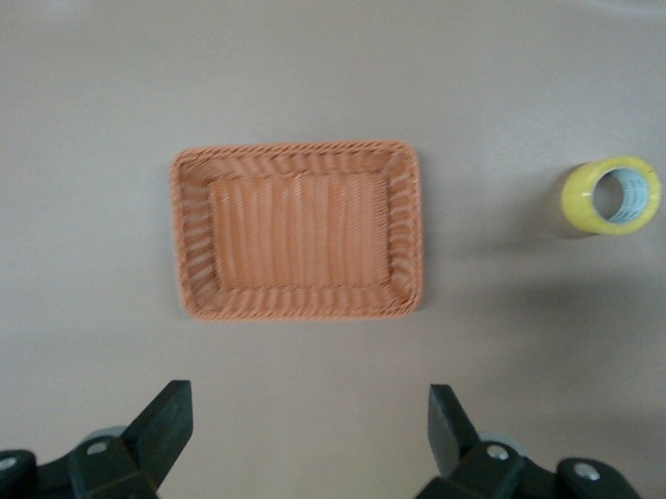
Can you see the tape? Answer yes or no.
yes
